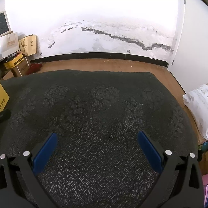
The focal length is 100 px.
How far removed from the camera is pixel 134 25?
1.01 meters

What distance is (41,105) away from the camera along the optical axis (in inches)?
10.20

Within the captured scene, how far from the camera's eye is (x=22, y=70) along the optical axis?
3.420ft

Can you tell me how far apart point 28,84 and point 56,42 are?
1302 mm

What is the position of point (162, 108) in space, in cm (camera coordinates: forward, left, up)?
(27.0, -18.5, -1.2)

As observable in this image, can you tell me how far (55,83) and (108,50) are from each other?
1292mm

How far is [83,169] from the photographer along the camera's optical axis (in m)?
0.16

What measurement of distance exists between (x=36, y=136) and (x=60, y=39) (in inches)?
60.03

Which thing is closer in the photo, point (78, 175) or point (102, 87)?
point (78, 175)

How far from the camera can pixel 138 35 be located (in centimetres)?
113.4

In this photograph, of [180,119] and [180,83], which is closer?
[180,119]

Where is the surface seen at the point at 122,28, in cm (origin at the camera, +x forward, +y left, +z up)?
(106.9, -28.2, 107.3)

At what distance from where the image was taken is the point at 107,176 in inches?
6.03

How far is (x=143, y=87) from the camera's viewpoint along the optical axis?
332 millimetres

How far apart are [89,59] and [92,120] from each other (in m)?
1.42

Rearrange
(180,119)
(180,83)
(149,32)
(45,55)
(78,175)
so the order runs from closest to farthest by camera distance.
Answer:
(78,175) < (180,119) < (149,32) < (180,83) < (45,55)

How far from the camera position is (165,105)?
0.28 metres
